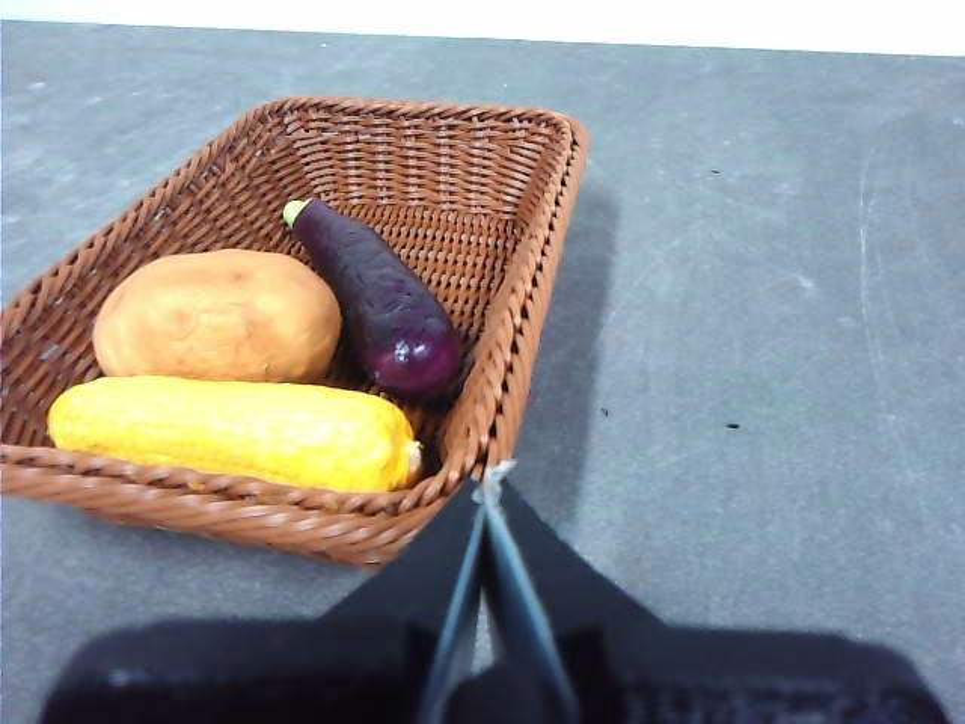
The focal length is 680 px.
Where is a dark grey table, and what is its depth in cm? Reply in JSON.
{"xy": [754, 303], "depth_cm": 34.9}
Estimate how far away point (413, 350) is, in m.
0.249
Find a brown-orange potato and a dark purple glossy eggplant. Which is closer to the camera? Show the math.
Brown-orange potato: pixel (220, 315), depth ≈ 24.1 cm
Dark purple glossy eggplant: pixel (376, 293), depth ≈ 26.8 cm
Compare the depths: 24.1 < 26.8
Closer to the camera: brown-orange potato
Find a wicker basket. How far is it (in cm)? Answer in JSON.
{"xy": [528, 243], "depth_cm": 29.1}
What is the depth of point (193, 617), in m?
0.224
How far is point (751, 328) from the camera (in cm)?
33.4
